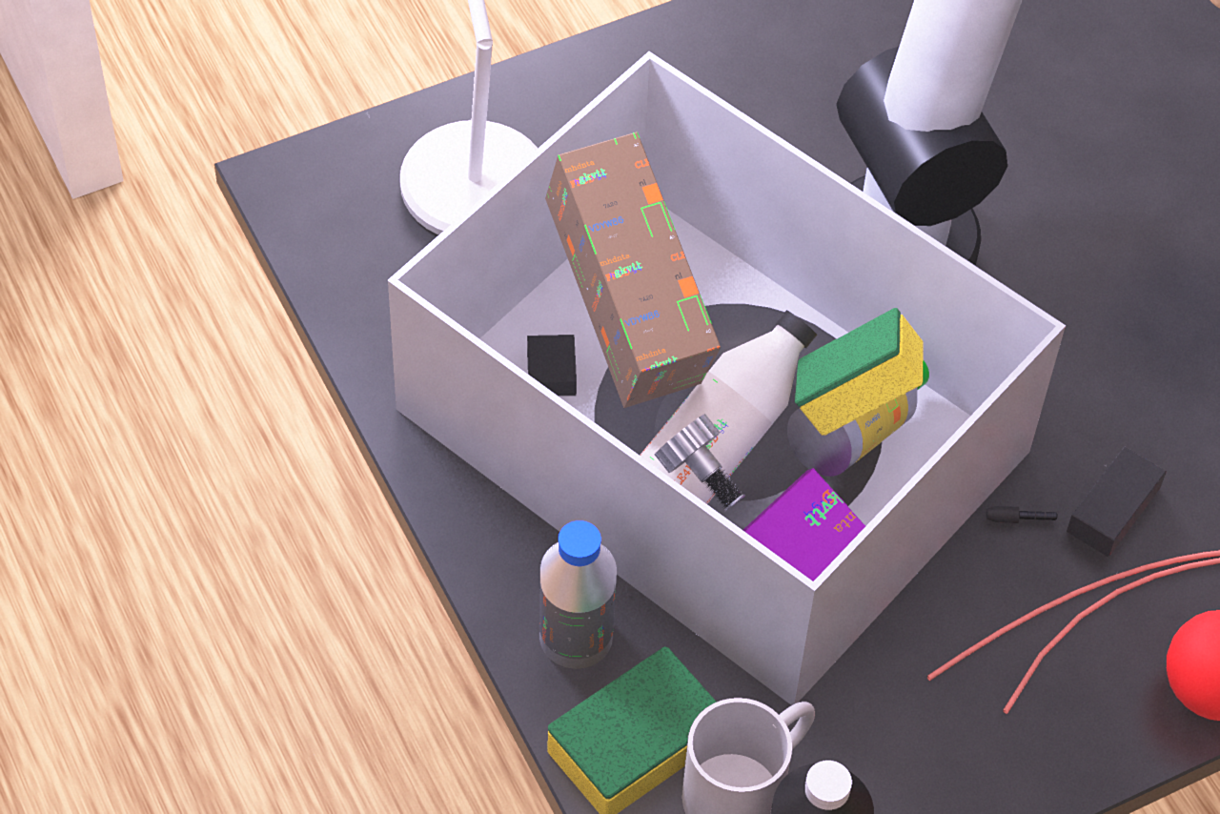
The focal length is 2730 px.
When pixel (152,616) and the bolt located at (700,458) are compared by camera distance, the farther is pixel (152,616).
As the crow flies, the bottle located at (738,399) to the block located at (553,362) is 0.2 meters.
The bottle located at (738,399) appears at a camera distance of 2.0 meters.
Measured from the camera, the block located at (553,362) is 2.2 meters away.
